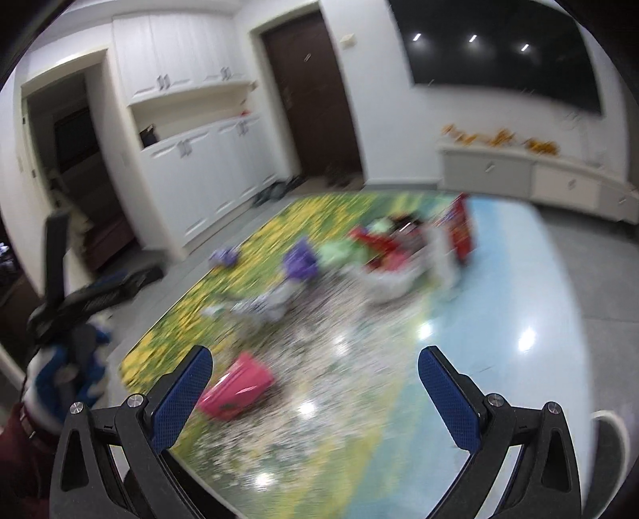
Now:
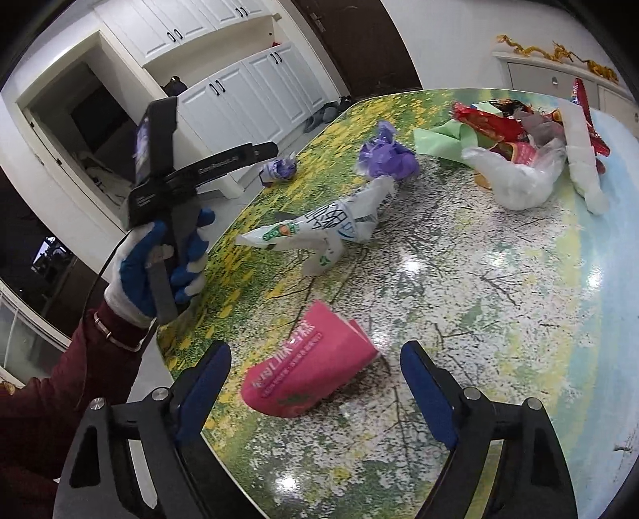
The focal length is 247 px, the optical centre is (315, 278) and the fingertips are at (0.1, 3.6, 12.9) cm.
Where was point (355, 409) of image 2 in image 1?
[264, 415]
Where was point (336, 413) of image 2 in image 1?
[253, 418]
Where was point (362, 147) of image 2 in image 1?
[285, 254]
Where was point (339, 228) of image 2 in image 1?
[259, 314]
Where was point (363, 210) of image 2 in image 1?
[276, 302]
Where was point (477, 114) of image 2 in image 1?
[366, 236]
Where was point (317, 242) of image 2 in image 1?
[246, 320]
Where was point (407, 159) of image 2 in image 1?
[310, 269]
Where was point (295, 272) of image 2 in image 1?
[231, 337]
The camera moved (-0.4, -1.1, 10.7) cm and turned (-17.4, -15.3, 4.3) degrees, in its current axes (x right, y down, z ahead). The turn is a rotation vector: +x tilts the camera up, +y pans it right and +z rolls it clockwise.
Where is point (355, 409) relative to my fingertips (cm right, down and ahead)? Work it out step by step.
In image 1: (264, 415)
Lens distortion: too large to triangulate
Depth ~ 11.7 cm
Right of the camera ~ 2.1 cm
Down from the camera ~ 7.0 cm
From the fingertips = (right, down, depth) - fingertips = (2.1, 7.0, 11.7) - (0.1, 3.6, 12.9) = (2.0, 3.4, -1.2) cm
Between the fingers? no
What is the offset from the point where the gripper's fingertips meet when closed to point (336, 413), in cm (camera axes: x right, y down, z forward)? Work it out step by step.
In image 1: (253, 418)
Lens distortion: too large to triangulate
Depth ~ 12.0 cm
Right of the camera ~ 1.2 cm
Down from the camera ~ 7.4 cm
From the fingertips = (right, down, depth) - fingertips = (1.2, 7.4, 12.0) - (0.1, 3.6, 12.9) = (1.1, 3.8, -0.9) cm
Between the fingers? no
